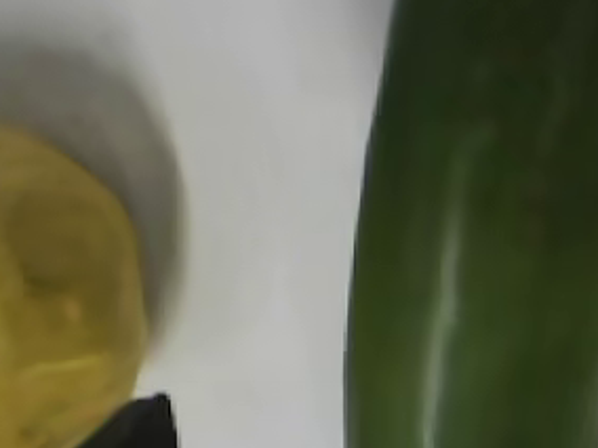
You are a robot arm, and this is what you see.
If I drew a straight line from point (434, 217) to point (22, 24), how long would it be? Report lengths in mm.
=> approx 112 millimeters
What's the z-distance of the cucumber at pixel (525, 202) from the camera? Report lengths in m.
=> Roughly 0.148 meters from the viewpoint.
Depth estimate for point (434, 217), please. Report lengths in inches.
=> I'd estimate 5.9 inches.
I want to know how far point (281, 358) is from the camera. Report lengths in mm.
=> It's roughly 222 millimeters from the lens.
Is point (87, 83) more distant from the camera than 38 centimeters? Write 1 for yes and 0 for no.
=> 0
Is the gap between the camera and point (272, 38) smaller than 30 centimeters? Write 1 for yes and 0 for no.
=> 1
